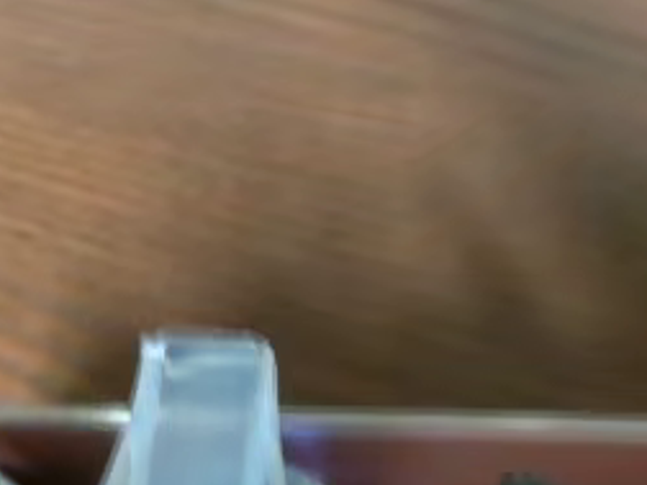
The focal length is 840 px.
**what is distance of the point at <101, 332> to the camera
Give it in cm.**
25.3

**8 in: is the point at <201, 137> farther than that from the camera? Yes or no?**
yes

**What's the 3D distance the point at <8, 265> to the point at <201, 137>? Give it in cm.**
7.7

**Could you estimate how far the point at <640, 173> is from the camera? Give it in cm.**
28.0

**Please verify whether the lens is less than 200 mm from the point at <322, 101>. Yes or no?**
no

